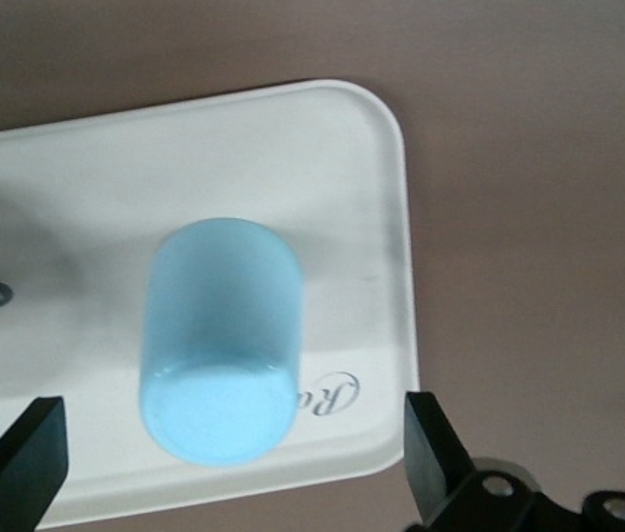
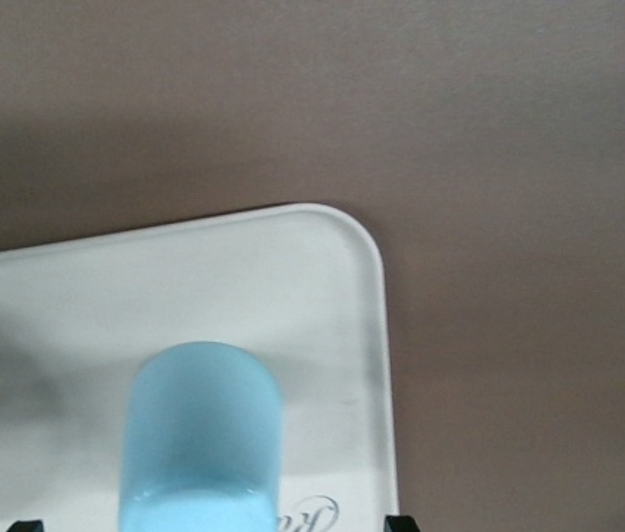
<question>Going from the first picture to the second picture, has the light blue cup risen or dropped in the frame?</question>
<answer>dropped</answer>
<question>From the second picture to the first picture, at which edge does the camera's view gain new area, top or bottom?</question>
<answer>bottom</answer>
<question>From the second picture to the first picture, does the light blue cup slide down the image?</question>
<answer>no</answer>
